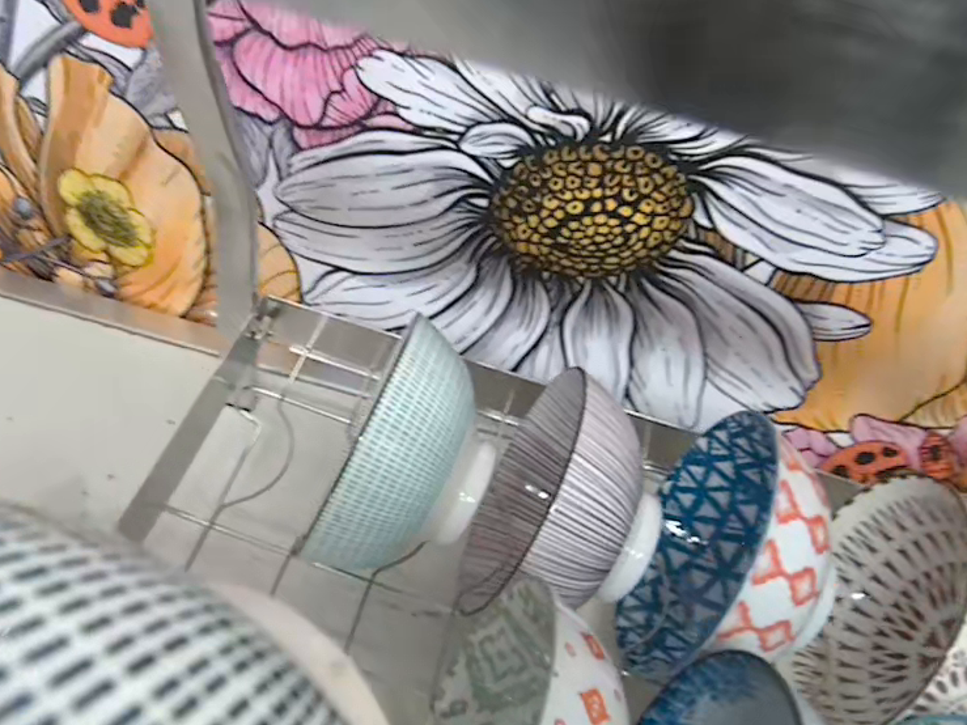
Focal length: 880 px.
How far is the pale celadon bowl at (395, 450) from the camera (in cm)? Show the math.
Actual span ~ 9.0 cm
Edge pixels: (366, 570), (463, 360)
Span in pixels = sqrt((463 - 366)**2 + (570 - 360)**2) = 231 px
Distance from the camera = focal length * actual span / span in pixels = 880 * 9.0 / 231 = 34.3 cm
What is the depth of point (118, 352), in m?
0.52
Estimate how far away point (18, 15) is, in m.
0.47
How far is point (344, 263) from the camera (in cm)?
52.1
